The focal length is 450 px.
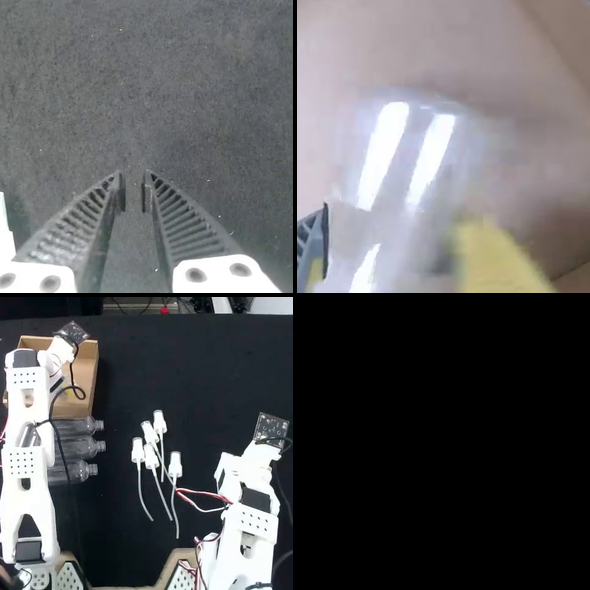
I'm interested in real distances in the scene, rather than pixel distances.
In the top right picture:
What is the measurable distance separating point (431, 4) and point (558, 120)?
0.205ft

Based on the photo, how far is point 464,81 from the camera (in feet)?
0.558

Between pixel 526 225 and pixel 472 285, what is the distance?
79mm

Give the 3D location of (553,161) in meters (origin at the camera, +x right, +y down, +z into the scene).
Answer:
(0.040, 0.006, 0.172)

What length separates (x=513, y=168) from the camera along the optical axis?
0.174m

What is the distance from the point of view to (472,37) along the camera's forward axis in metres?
0.168

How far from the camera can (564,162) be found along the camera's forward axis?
17.2cm

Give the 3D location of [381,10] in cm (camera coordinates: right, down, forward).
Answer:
(-2.3, -5.1, 16.9)

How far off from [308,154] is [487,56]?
8.1 centimetres

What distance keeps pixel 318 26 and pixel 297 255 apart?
0.330 ft

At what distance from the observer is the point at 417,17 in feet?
0.553

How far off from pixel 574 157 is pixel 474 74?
47mm

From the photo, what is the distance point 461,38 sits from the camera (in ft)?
0.552

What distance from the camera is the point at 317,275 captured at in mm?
110

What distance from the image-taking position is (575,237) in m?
0.175

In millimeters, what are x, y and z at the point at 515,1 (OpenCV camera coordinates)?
(25, -51, 166)

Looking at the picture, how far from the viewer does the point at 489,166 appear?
0.174 meters

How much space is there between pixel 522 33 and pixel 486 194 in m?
0.060
